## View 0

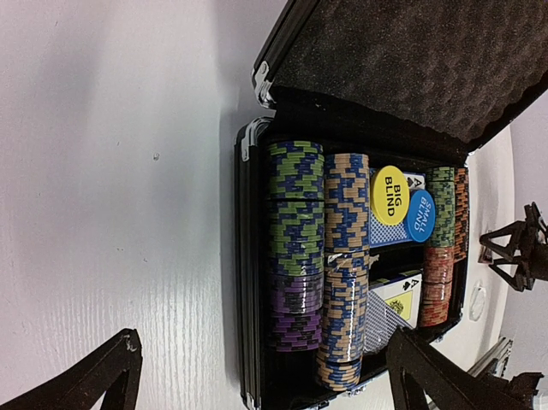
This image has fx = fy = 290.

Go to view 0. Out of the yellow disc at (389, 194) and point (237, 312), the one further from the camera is the yellow disc at (389, 194).
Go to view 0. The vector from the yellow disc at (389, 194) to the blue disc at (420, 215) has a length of 5.3 centimetres.
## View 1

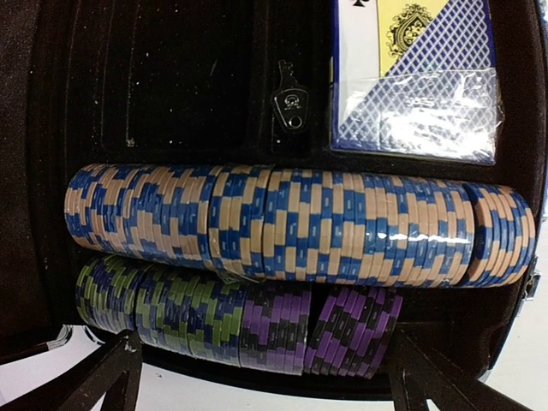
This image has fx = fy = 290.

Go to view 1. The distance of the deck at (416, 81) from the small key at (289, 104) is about 5.1 centimetres.
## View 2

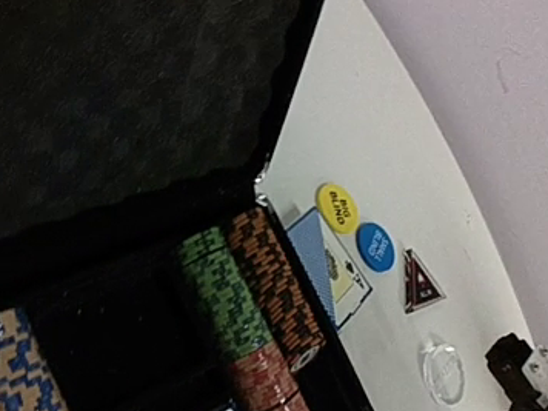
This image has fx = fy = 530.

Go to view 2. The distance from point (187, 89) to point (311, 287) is 17.2 centimetres.
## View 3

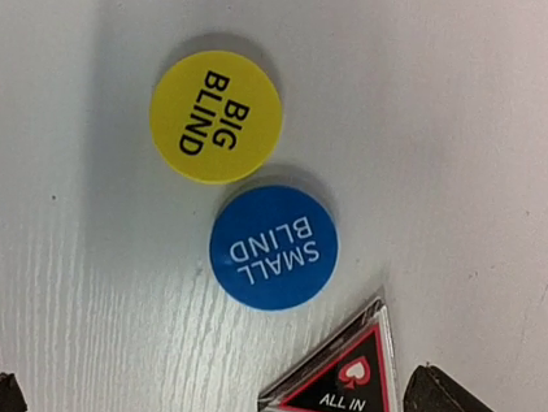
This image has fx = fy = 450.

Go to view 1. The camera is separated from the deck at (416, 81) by 8.7 centimetres.
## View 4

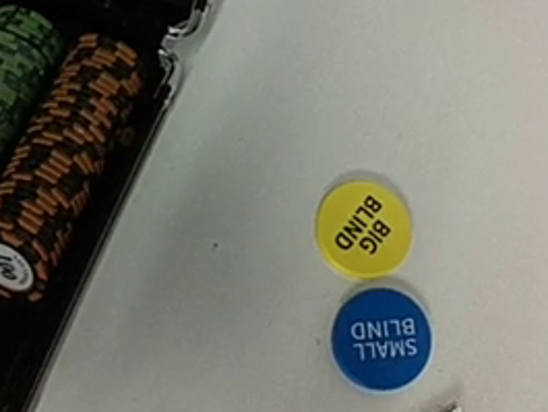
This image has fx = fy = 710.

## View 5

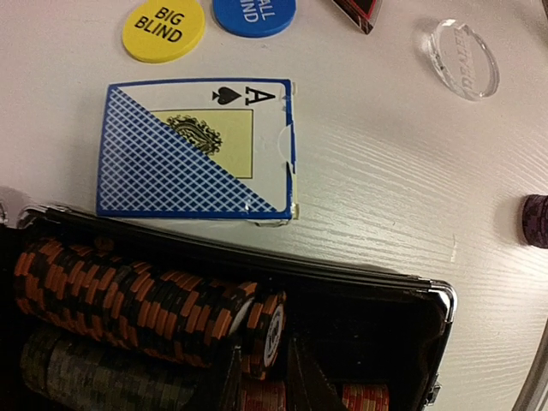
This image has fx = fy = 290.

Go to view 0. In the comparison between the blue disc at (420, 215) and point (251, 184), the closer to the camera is point (251, 184).
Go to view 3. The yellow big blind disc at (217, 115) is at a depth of 16.2 centimetres.
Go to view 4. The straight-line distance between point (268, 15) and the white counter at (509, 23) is 15.9 centimetres.
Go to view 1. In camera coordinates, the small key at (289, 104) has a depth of 11.5 centimetres.
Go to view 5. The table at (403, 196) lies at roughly 15.0 centimetres from the camera.
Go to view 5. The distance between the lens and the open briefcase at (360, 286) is 11.3 centimetres.
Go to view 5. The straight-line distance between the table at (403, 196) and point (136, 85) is 15.0 centimetres.
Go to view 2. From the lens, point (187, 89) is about 29.6 centimetres away.
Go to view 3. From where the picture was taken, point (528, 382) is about 20.0 centimetres away.
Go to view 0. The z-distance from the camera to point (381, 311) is 23.0 centimetres.
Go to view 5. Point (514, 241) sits 15.6 centimetres from the camera.
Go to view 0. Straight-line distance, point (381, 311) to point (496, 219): 42.5 centimetres.
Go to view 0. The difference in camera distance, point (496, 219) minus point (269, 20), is 23.7 centimetres.
